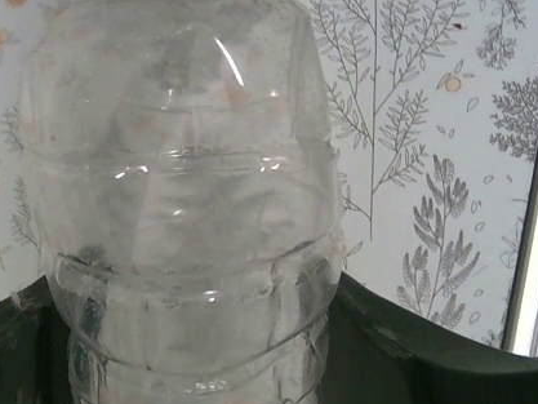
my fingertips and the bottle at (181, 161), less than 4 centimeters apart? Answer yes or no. no
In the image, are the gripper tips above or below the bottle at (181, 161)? below
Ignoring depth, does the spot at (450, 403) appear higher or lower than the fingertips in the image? lower
